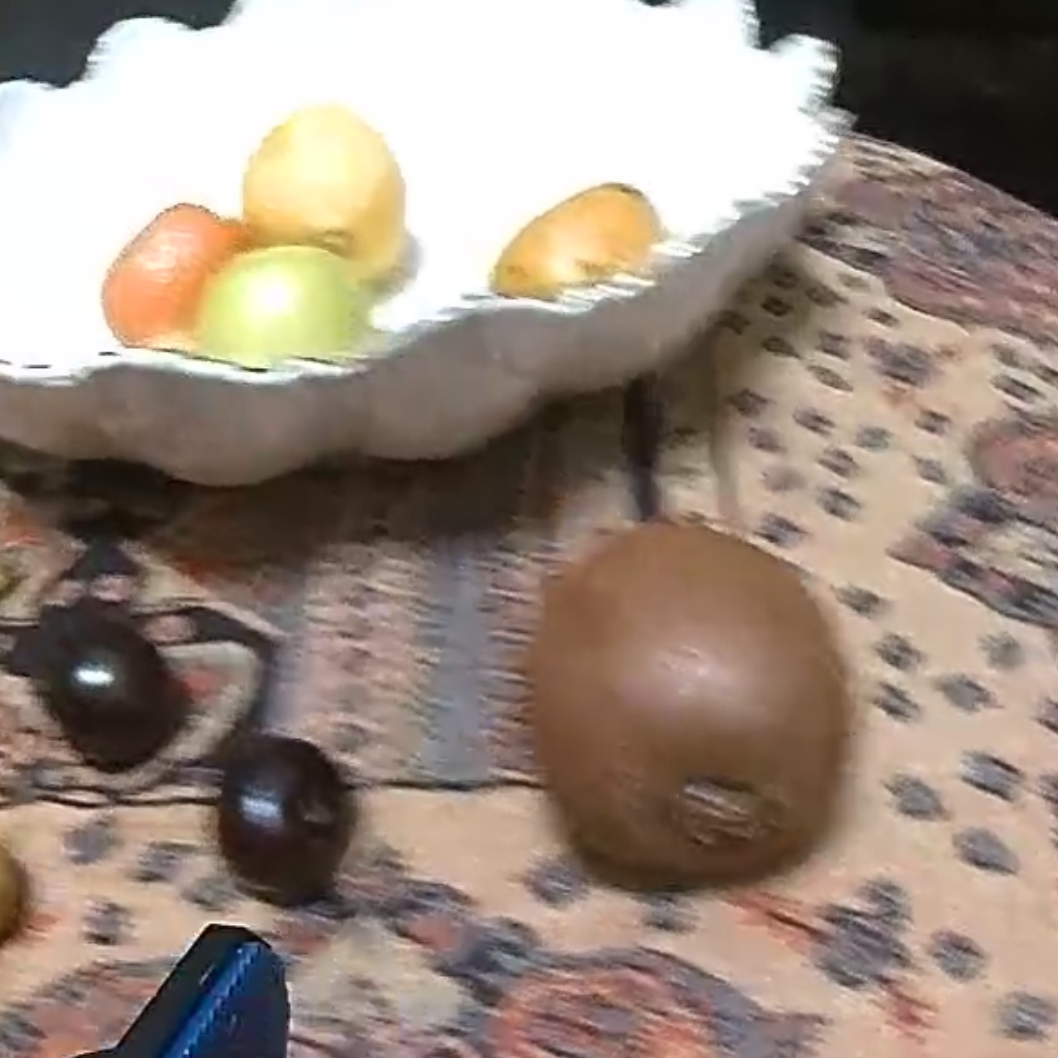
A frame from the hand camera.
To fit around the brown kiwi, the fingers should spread 5 cm.
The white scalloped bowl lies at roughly 37 cm from the camera.
